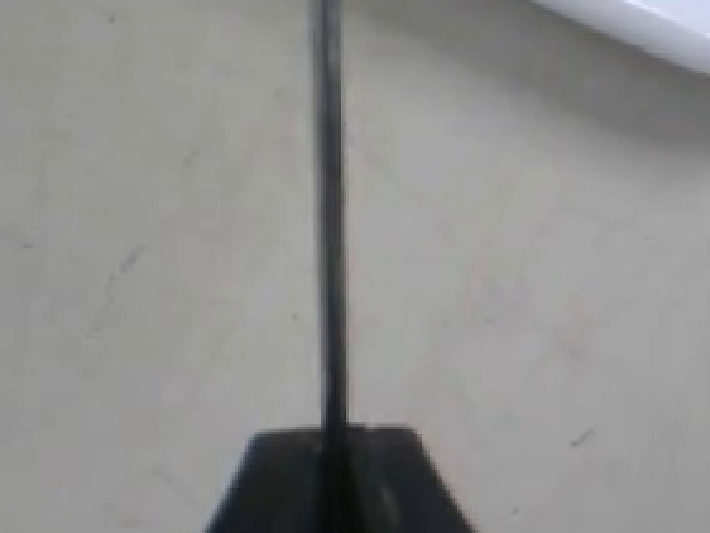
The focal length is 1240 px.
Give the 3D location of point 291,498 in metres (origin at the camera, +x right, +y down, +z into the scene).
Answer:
(-0.005, 0.018, 0.100)

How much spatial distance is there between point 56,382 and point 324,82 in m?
0.066

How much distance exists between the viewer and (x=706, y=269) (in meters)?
0.218

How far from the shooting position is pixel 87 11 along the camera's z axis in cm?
19.6

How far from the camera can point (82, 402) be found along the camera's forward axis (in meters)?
0.206

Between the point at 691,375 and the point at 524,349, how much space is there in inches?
1.19

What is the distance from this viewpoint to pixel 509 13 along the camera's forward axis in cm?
20.6

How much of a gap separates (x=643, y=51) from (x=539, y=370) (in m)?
0.057

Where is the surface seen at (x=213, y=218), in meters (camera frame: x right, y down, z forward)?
(-0.023, -0.008, 0.204)

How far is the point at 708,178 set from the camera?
0.215 meters

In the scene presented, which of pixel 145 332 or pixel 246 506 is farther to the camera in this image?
pixel 145 332

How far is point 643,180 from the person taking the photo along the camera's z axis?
21.4 cm

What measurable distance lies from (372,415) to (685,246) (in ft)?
0.201

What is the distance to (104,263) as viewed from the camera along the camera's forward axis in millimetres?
203

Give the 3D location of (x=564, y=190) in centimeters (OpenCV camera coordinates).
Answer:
(3.6, -1.3, 21.2)

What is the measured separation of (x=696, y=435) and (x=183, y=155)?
102mm

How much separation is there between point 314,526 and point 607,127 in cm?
13.1

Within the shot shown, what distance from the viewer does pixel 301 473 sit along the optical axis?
10.5cm

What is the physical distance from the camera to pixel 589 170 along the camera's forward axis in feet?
0.696

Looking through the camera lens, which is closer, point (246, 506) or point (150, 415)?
point (246, 506)
